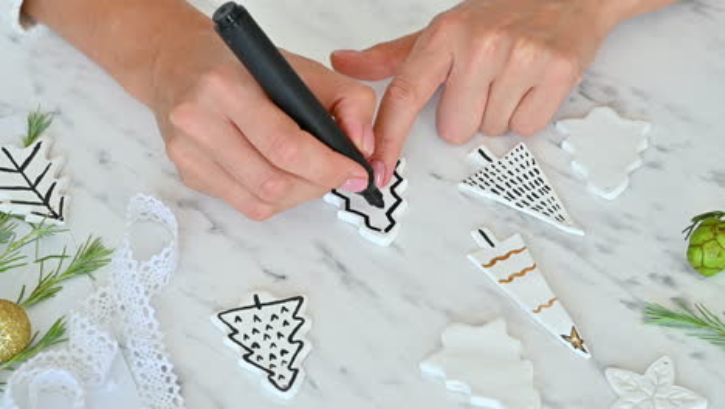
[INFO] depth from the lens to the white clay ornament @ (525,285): 0.68 m
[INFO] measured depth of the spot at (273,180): 0.69 m
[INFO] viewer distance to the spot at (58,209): 0.71 m
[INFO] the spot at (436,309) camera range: 0.67 m
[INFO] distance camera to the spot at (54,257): 0.70 m
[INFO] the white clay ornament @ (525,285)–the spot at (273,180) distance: 0.14 m
